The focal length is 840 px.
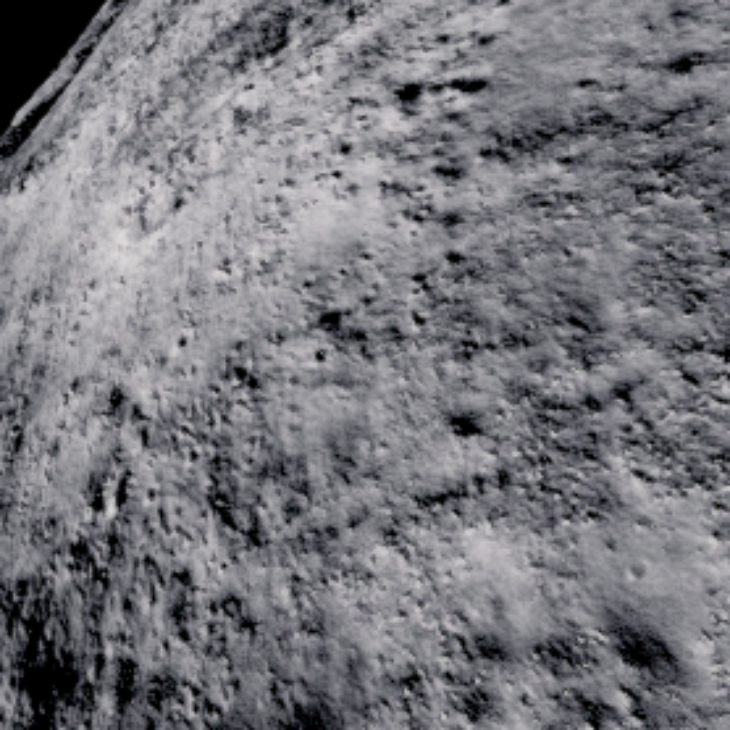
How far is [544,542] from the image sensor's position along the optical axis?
881cm

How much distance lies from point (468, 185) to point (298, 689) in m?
7.97

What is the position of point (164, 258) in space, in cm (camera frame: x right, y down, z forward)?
(-565, -306, 2429)

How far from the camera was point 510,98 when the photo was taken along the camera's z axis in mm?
14015

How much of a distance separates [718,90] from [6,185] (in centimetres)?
6818

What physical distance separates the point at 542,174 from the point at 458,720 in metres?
7.60

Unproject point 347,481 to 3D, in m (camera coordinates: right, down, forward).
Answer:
(-0.21, 1.62, 11.86)

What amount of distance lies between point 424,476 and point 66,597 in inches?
361

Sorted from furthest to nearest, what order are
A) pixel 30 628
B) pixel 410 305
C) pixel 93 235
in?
pixel 93 235, pixel 30 628, pixel 410 305

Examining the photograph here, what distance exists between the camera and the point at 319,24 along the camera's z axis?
24518 millimetres

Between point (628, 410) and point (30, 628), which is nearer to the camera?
point (628, 410)

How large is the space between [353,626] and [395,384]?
3517 millimetres

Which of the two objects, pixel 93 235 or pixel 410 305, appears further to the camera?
pixel 93 235

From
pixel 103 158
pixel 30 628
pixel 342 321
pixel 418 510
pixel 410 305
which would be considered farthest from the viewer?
pixel 103 158

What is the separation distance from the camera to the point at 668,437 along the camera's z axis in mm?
8354

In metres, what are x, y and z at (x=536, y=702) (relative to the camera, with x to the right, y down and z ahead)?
(1.65, 3.18, 7.93)

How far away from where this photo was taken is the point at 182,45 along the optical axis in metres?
42.1

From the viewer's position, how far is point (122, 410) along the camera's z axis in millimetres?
20023

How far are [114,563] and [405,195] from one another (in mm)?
8570

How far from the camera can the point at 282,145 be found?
21269mm

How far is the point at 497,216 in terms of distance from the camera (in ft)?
41.0

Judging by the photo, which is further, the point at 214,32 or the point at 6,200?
the point at 6,200

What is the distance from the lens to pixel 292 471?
13.0 meters
